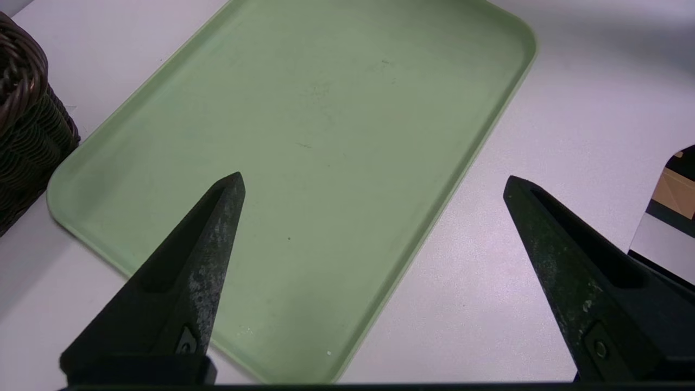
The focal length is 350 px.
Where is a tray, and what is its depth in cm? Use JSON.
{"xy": [326, 109], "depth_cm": 30.6}
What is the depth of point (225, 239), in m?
0.104
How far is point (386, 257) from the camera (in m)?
0.269
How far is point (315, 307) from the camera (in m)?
0.256
